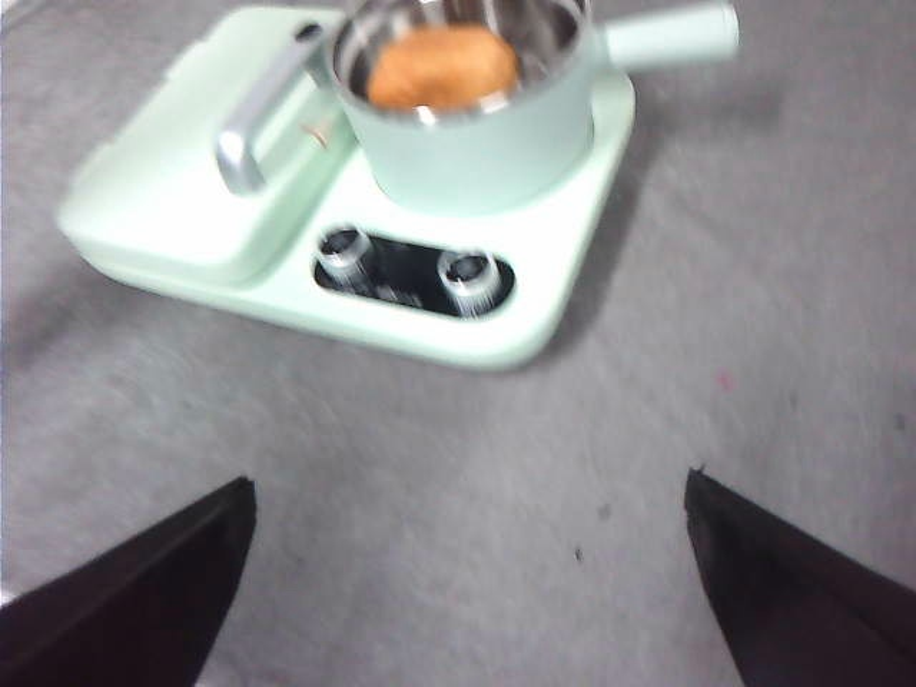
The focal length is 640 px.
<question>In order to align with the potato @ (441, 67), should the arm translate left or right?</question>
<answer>left</answer>
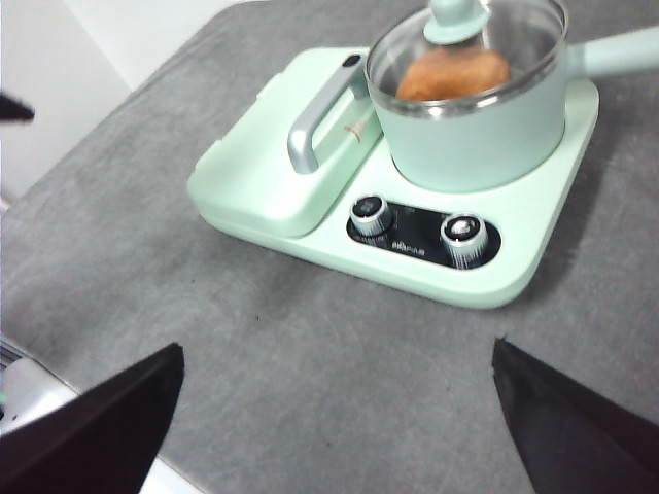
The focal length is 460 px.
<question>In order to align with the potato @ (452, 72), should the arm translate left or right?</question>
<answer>right</answer>
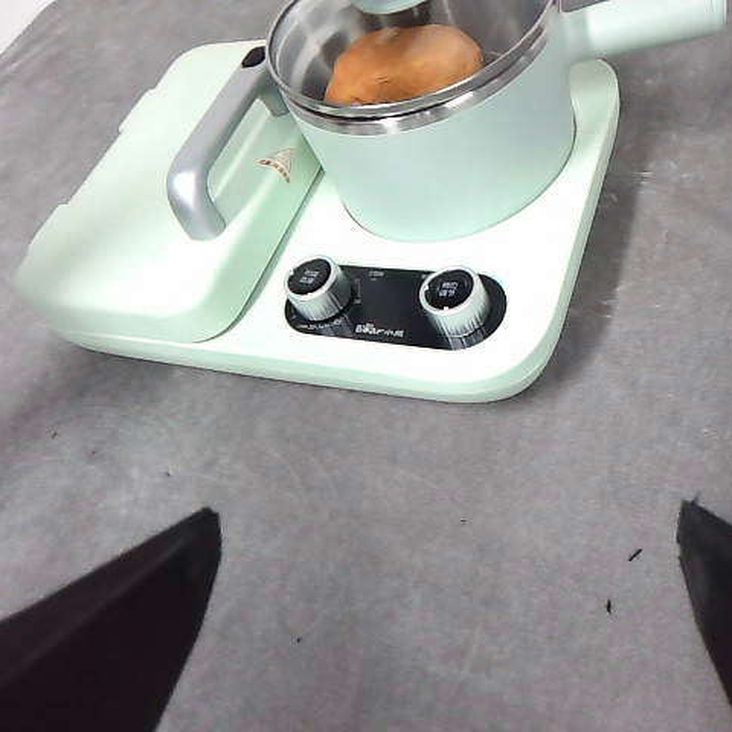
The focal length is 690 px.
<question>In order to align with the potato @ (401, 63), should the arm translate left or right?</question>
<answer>left</answer>
